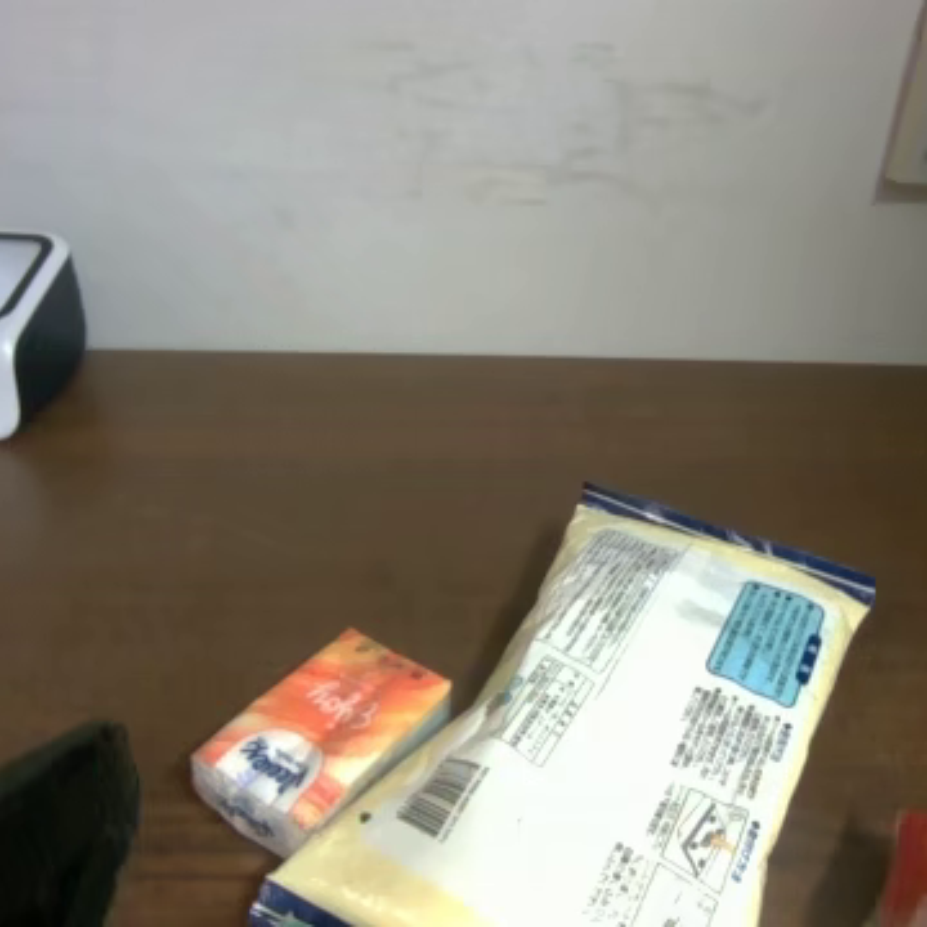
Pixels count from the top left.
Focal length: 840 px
What's the approach distance from the fingertips to the orange packet at <325, 732>?
Answer:
around 5.6 in
does the tool need to go right to center on the orange packet at <325, 732>
(Y/N)
Answer:
N
